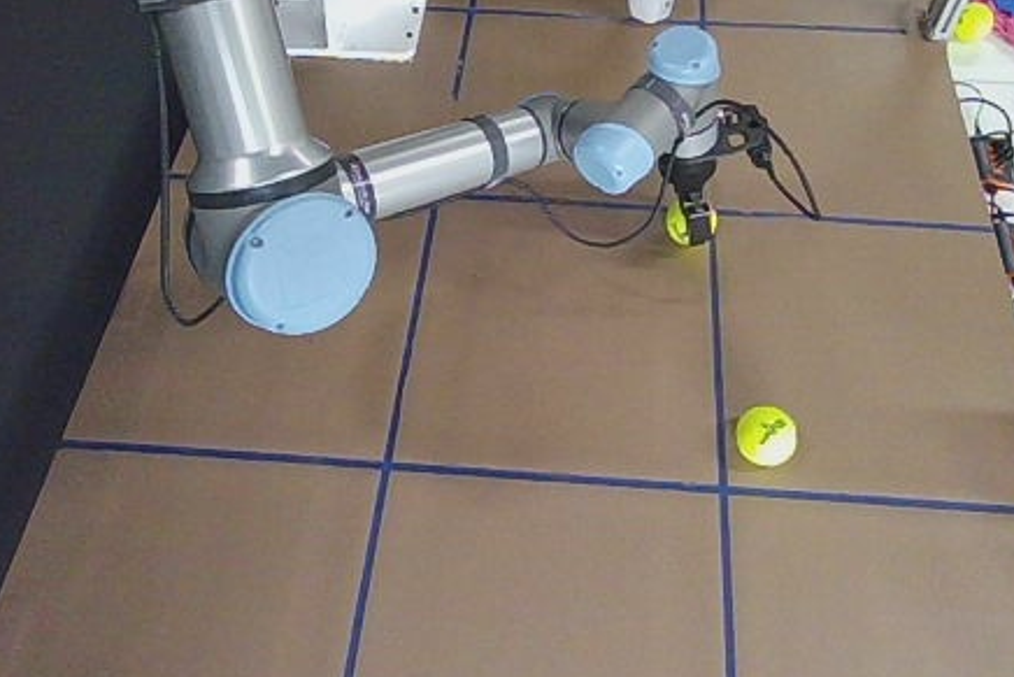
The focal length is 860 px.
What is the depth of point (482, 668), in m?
0.898
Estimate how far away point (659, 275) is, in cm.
117.4
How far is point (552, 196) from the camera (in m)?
1.253
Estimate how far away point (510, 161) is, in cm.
95.2
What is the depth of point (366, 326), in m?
1.128
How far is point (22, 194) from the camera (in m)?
1.062
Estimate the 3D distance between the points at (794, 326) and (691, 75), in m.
0.403
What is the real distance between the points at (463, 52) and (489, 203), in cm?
31.7
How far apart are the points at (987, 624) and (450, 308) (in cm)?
71.7
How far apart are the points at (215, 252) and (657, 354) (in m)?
0.610
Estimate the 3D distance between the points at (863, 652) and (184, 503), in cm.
77.1
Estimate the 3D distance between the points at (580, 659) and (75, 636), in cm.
53.9
